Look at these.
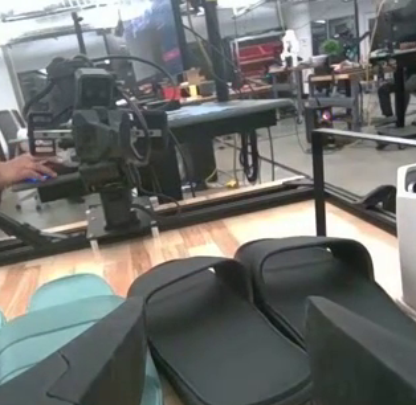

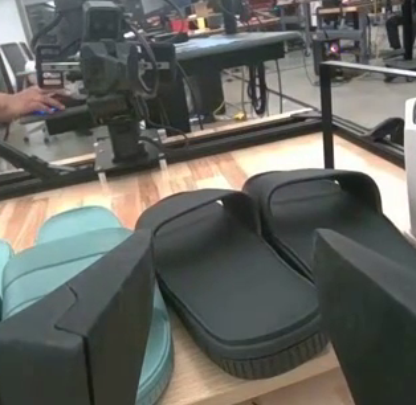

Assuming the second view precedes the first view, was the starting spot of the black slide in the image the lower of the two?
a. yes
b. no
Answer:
b.
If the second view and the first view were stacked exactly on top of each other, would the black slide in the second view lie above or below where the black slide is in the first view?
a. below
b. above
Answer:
b.
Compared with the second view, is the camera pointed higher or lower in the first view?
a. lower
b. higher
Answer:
b.
